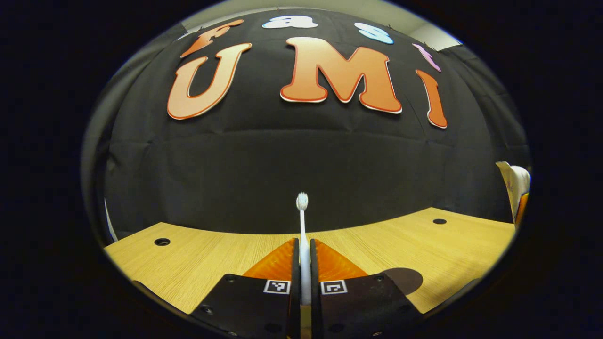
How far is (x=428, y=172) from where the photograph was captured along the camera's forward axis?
1.399 ft

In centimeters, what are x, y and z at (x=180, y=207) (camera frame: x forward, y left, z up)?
(34.3, 37.1, -12.2)

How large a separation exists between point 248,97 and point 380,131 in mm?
385

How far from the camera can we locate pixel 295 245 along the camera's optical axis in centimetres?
11.5

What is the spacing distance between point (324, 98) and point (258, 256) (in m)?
0.461

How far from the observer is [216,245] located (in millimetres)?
297

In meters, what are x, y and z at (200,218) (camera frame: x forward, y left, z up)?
(0.356, 0.297, -0.156)

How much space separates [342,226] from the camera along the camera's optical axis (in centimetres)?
40.7

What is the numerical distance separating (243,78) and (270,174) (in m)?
0.310

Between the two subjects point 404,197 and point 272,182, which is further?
point 404,197

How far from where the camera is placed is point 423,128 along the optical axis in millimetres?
390

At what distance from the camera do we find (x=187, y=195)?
0.341m

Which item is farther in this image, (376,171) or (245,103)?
(376,171)

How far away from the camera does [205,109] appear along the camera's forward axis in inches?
12.30

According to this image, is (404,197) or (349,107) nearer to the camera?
(349,107)

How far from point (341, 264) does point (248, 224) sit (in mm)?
349

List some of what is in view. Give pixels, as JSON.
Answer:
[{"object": "dark round coaster", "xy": [405, 279]}, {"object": "white toothbrush", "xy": [303, 221]}, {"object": "toothpaste", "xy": [514, 182]}]

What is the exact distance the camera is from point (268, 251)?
0.297 metres
